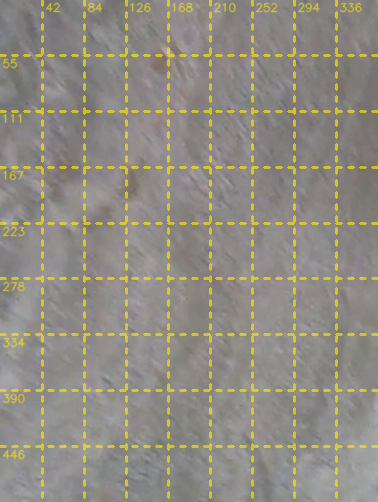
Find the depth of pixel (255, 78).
It's roughly 180 mm from the lens.

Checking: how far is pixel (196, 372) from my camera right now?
I'd say 195 mm.

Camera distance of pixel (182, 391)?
Looks like 196 mm.

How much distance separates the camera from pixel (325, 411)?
Depth: 191 mm.

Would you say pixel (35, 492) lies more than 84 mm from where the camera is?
yes

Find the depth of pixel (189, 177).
Somewhere near 187 mm.

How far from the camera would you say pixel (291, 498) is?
Roughly 196 mm from the viewpoint.

